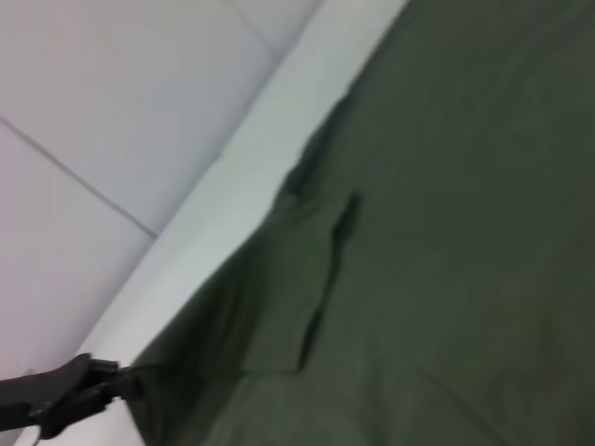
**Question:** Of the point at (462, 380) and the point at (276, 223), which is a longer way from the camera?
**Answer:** The point at (276, 223), it's more distant.

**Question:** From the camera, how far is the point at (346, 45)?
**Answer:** Estimated at 841 mm.

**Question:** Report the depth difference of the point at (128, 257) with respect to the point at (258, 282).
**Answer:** The point at (128, 257) is 364 mm farther back.

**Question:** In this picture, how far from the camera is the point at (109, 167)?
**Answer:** I'd estimate 904 mm.

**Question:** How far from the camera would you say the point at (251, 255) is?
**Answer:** Around 599 mm.

